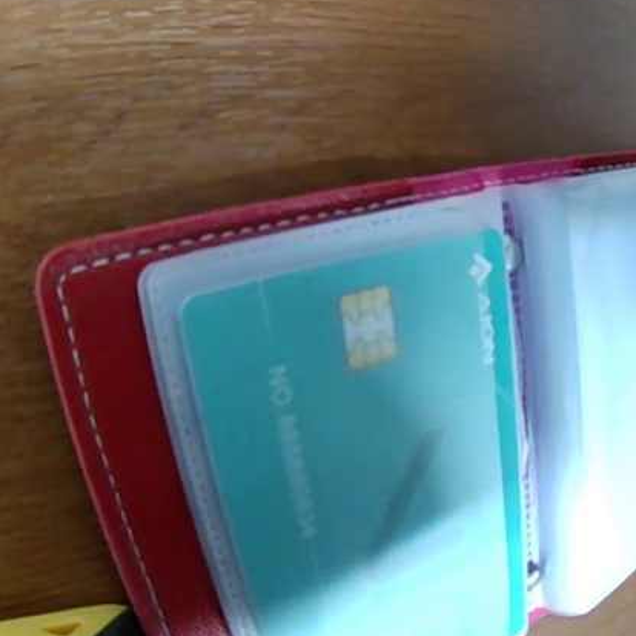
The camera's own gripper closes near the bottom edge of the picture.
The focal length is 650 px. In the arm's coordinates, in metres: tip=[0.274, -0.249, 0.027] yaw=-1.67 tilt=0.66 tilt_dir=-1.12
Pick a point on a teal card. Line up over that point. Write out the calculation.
Teal card: at (351, 444)
Going straight down, the gripper lands at: (401, 606)
Offset right in the picture: about -0.008 m
Offset up in the picture: about 0.030 m
Picture right, in the arm's axes = (cos(yaw), sin(yaw)) = (cos(-1.67), sin(-1.67)) = (-0.099, -0.995)
Picture up, in the arm's axes = (-sin(yaw), cos(yaw)) = (0.995, -0.099)
Move = offset right * picture right + offset up * picture up = -0.008 * (-0.099, -0.995) + 0.030 * (0.995, -0.099) = (0.031, 0.005) m
New position = tip + move = (0.274, -0.249) + (0.031, 0.005) = (0.305, -0.244) m
Distance to move = sqrt(0.031^2 + 0.005^2) = 0.031 m
Already lined up (within 0.02 m)? 0.031 >= 0.02, so no
